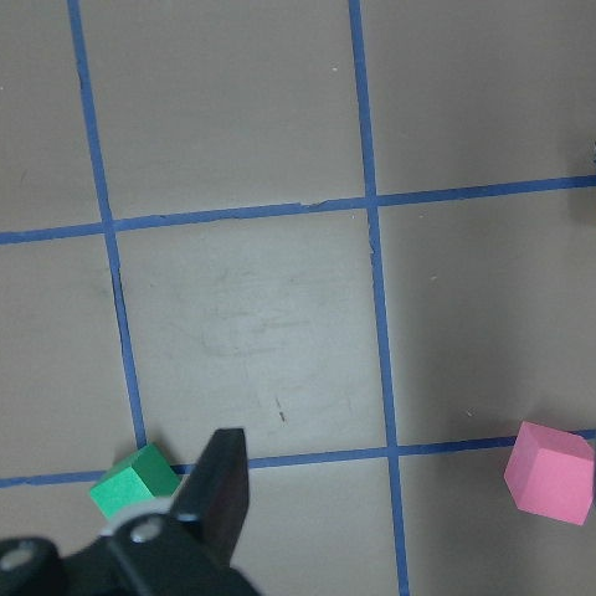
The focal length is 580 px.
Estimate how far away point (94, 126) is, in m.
0.51
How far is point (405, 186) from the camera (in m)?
0.51
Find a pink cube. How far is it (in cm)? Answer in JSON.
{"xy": [551, 462], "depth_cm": 49.1}
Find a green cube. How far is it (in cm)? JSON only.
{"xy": [143, 477], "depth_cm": 51.7}
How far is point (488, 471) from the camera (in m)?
0.56
